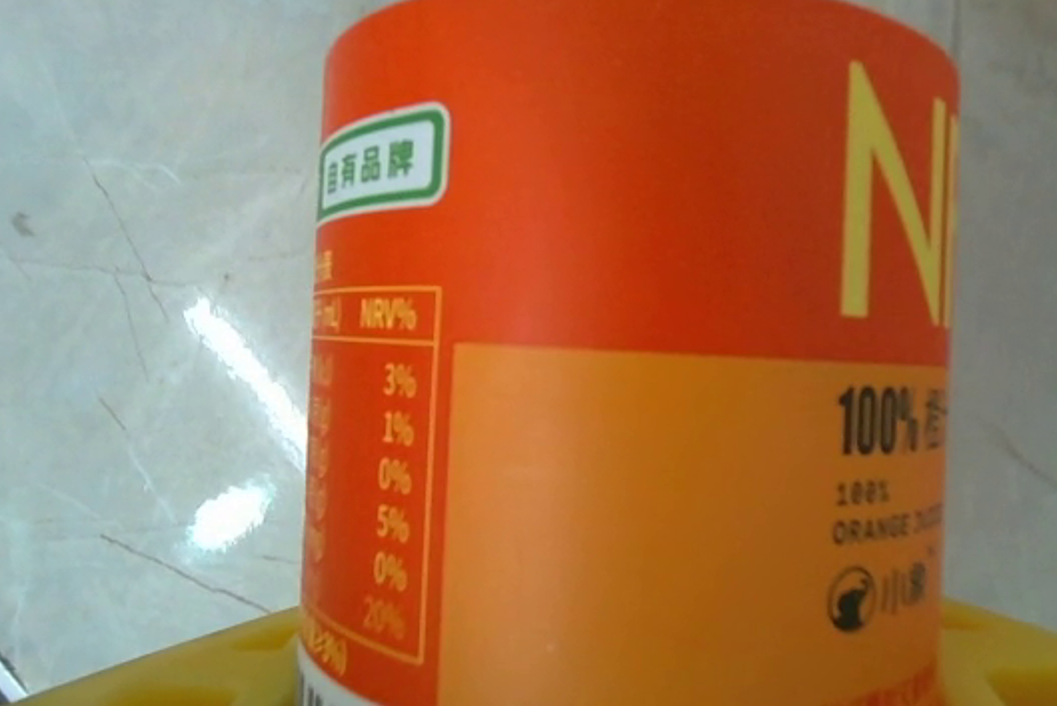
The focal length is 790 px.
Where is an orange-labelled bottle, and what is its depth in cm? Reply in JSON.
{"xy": [636, 255], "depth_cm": 4.9}
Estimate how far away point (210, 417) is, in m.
0.135
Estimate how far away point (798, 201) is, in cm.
5.1
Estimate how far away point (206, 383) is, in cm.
13.5
